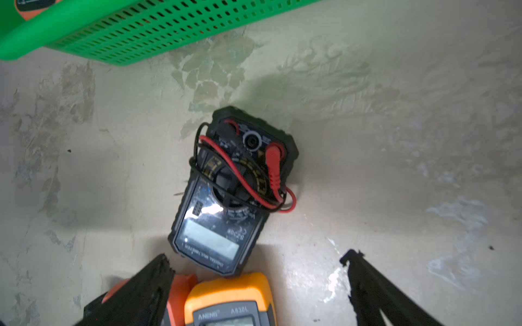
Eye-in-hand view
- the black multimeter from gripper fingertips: 51 millimetres
